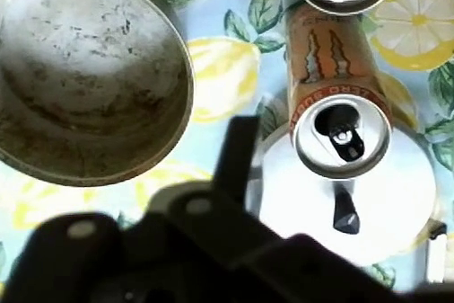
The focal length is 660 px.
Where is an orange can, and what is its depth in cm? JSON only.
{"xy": [339, 108], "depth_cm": 35.3}
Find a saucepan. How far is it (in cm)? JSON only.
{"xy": [68, 72], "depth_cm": 49.4}
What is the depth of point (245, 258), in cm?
9.3
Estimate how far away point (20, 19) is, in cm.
47.6
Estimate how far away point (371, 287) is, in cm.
8.7
